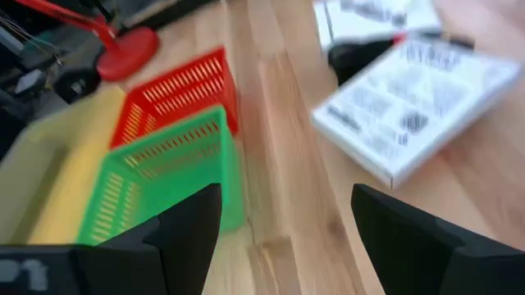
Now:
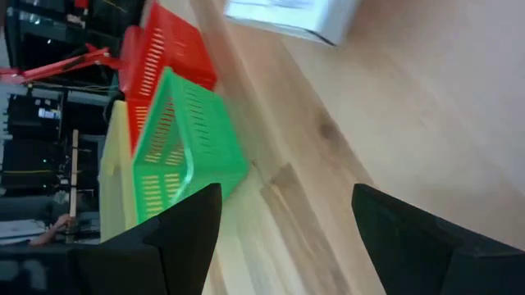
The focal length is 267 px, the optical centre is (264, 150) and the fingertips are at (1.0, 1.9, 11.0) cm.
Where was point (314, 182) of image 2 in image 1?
[309, 263]
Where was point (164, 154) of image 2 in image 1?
[144, 163]
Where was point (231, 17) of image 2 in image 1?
[315, 120]
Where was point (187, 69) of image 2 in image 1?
[230, 114]
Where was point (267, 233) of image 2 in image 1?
[238, 290]
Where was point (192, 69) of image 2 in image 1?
[231, 116]
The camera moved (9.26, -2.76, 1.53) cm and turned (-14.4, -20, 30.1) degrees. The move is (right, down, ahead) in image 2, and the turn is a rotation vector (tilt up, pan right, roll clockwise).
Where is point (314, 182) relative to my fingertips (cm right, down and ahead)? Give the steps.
In image 1: (309, 263)
Lens distortion: small
Corrected for the turn = (309, 263) rotated by (14.4, 20, -30.1) degrees = (446, 138)
Parallax in x = 446 - 314 = 132 px
Pixels from centre = 446 - 264 = 182 px
Depth = (focal length * move right - pixels from centre * move ahead) / parallax = (267 * 9.26 - 182 * 1.53) / 132 = (2472.42 - 278.46) / 132 = 2193.96 / 132 = 16.6 cm
Right of the camera = (x - centre x) * depth / focal length = (314 - 264) * 16.6 / 267 = 3.1 cm
Down from the camera = (y - centre y) * depth / focal length = (182 - 150) * 16.6 / 267 = 2.0 cm
Offset = (right, down, depth) - fingertips = (3.1, 2.0, 16.6) - (1.0, 1.9, 11.0) = (2.1, 0.1, 5.6) cm
Would the fingertips close on that exact spot? no
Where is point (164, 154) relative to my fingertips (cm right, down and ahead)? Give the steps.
In image 1: (144, 163)
Lens distortion: small
Corrected for the turn = (144, 163) rotated by (14.4, 20, -30.1) degrees = (245, 130)
Parallax in x = 245 - 164 = 81 px
Pixels from centre = 245 - 264 = -19 px
Depth = (focal length * move right - pixels from centre * move ahead) / parallax = (267 * 9.26 - (-19) * 1.53) / 81 = (2472.42 - (-29.07)) / 81 = 2501.49 / 81 = 30.9 cm
Right of the camera = (x - centre x) * depth / focal length = (164 - 264) * 30.9 / 267 = -11.6 cm
Down from the camera = (y - centre y) * depth / focal length = (154 - 150) * 30.9 / 267 = 0.5 cm
Offset = (right, down, depth) - fingertips = (-11.6, 0.5, 30.9) - (1.0, 1.9, 11.0) = (-12.6, -1.4, 19.9) cm
Would the fingertips close on that exact spot? no
